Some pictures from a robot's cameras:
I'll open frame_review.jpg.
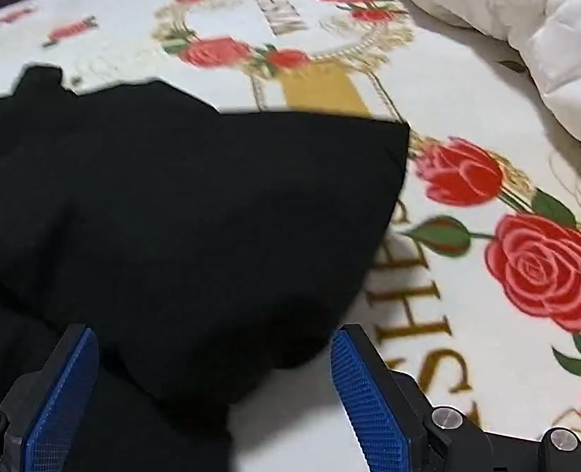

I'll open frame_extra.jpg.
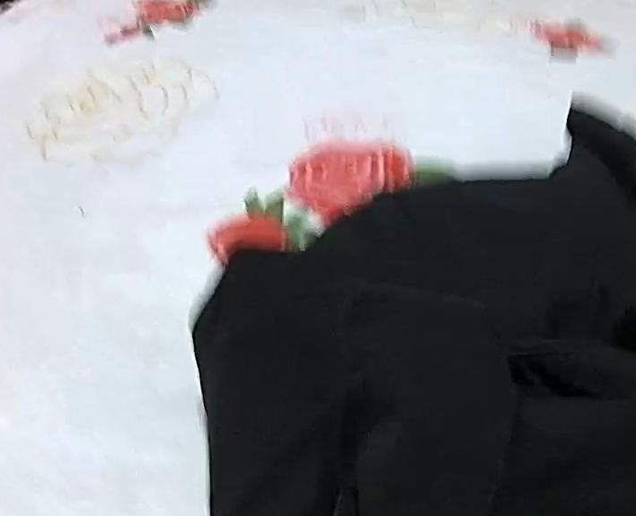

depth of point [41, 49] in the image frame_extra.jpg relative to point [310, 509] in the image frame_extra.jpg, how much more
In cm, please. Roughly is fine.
42
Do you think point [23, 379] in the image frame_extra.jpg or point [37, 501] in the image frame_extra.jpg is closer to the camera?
point [37, 501] in the image frame_extra.jpg
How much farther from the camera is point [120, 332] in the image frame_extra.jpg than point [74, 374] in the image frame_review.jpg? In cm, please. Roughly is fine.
19
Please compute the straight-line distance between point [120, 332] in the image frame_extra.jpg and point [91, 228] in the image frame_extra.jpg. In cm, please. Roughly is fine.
10
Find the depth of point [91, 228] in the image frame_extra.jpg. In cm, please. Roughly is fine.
35
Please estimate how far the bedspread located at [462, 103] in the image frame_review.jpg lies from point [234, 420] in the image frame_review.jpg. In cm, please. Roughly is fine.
39
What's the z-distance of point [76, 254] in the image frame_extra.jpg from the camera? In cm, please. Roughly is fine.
33
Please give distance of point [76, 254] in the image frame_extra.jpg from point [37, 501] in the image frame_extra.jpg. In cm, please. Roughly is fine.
16
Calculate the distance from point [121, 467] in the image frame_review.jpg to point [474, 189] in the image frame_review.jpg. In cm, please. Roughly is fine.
33
